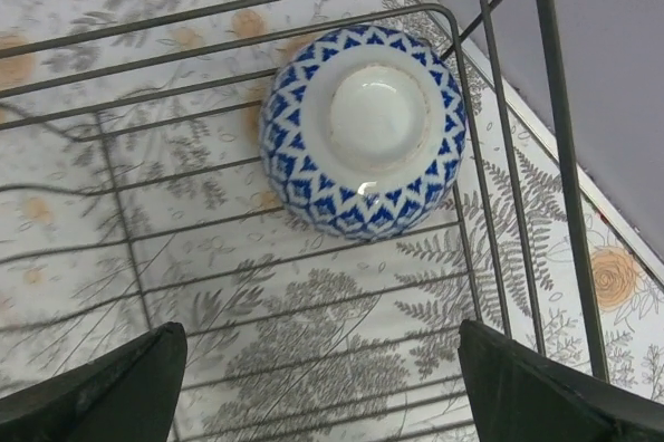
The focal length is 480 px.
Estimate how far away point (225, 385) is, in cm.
30.8
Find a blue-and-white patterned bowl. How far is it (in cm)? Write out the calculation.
Position in the image: (363, 117)
Opposite edges: (335, 235), (387, 29)
Size in the image = √((387 − 335)² + (235 − 29)²) = 212 px
Actual size ≈ 10.3 cm
Distance from the camera = focal length × actual size / size in the image = 480 × 10.3 / 212 = 23.3 cm
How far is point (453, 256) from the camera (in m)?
0.307
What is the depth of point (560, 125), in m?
0.196
